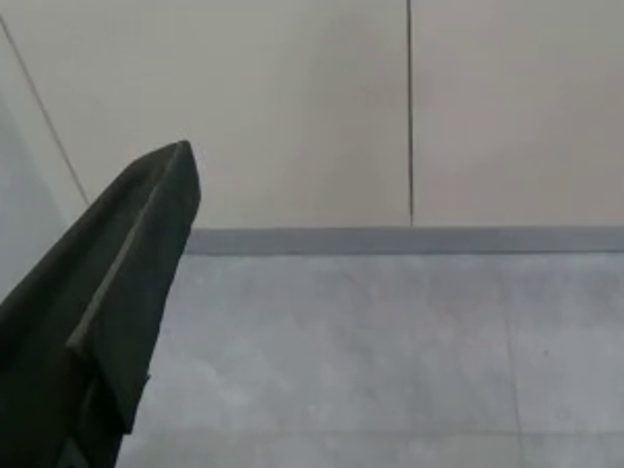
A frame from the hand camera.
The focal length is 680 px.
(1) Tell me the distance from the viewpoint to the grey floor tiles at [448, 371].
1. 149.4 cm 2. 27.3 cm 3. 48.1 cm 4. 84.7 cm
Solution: 4
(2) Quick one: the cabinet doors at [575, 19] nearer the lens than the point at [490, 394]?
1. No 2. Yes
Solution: 2
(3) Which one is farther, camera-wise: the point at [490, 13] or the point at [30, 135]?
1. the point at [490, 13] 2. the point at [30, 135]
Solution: 2
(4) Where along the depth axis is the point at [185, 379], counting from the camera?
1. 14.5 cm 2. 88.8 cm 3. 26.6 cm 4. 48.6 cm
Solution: 2
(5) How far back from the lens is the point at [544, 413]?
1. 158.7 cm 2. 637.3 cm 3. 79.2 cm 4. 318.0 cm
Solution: 3
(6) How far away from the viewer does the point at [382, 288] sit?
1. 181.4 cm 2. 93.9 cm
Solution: 2
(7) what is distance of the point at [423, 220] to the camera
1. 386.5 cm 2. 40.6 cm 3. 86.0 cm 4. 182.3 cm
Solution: 3
